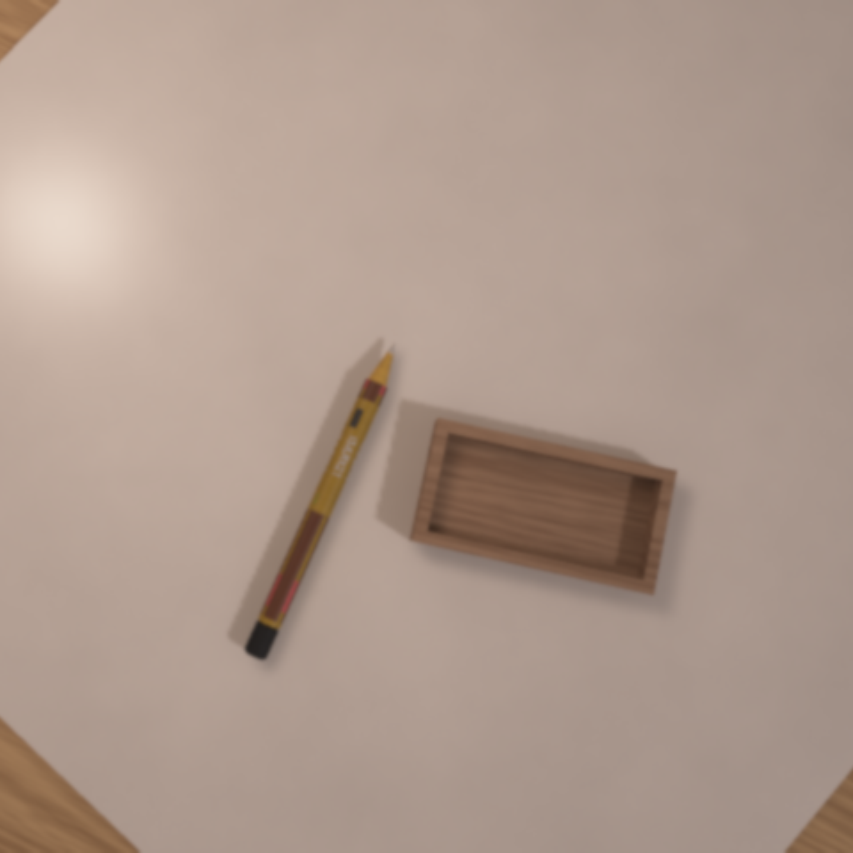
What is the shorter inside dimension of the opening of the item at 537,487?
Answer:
Approximately 1.4 inches.
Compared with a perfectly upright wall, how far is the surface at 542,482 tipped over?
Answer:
Approximately 90°.
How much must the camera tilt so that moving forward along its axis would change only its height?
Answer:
Approximately 8°.
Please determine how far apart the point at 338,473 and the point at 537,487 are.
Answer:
Approximately 2.9 inches.
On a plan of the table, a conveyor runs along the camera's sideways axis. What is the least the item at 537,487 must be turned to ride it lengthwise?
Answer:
Approximately 12°.
